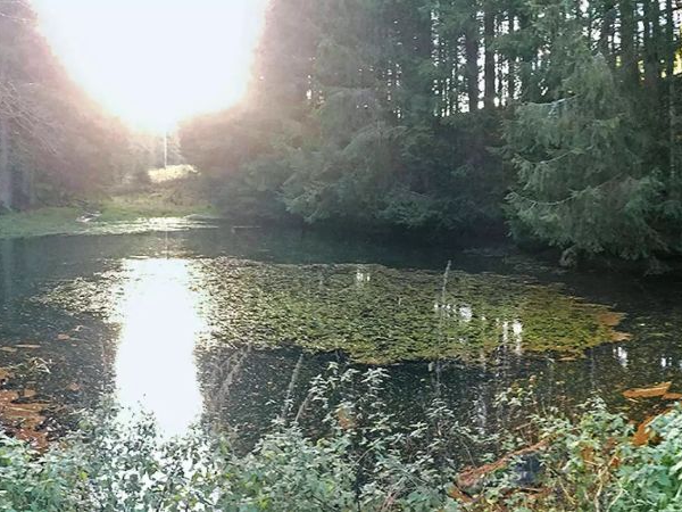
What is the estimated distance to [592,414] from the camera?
4.24 metres

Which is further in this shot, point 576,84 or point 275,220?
point 275,220

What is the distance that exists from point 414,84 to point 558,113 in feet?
29.2

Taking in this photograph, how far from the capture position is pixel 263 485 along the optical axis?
3445mm

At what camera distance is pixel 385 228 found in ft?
73.6

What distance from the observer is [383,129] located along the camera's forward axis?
63.9 feet

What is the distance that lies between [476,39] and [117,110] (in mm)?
14931

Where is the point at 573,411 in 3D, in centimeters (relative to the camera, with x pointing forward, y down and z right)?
(599, 133, 199)

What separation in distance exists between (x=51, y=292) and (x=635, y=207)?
9.67 metres

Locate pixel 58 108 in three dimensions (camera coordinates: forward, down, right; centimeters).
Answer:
(2470, -509, -976)

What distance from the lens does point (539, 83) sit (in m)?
15.2

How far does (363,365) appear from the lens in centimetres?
754

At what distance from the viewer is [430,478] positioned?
12.9ft

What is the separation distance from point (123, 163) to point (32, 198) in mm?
4840

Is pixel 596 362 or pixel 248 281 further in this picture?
pixel 248 281

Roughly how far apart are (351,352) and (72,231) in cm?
1716

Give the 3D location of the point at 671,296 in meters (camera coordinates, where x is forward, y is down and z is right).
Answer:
(11.06, 0.64, 5.23)

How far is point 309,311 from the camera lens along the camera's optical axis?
33.6ft

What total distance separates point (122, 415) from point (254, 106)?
19.6m

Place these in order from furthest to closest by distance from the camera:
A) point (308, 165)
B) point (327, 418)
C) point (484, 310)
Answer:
point (308, 165) > point (484, 310) > point (327, 418)

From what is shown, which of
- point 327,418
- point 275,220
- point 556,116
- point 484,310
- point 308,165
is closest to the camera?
point 327,418

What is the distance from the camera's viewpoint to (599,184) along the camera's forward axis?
40.9 ft

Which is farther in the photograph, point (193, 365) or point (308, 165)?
point (308, 165)
